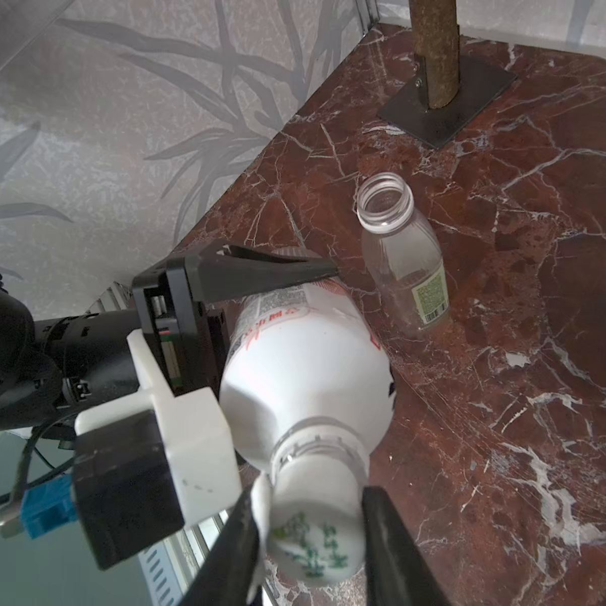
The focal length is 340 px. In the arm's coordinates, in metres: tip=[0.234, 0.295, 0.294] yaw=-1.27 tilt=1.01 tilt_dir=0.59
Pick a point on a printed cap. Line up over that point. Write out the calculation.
Printed cap: pixel (313, 541)
Spot straight below the gripper: (313, 499)
Gap right in the picture ≈ 0.006 m
Gap up in the picture ≈ -0.008 m
Picture right, in the arm's axes = (cos(yaw), sin(yaw)) = (cos(-1.27), sin(-1.27)) = (0.296, -0.955)
Picture up, in the arm's axes = (-sin(yaw), cos(yaw)) = (0.955, 0.296)
Move = gap right × picture right + gap up × picture up = 0.006 × (0.296, -0.955) + (-0.008) × (0.955, 0.296) = (-0.006, -0.008) m
New position = tip + move = (0.234, 0.295) + (-0.006, -0.008) = (0.228, 0.287) m
Distance to move = √((-0.006)² + (-0.008)²) = 0.010 m
Lined up to begin with (within 0.02 m)? 0.010 < 0.02, so yes
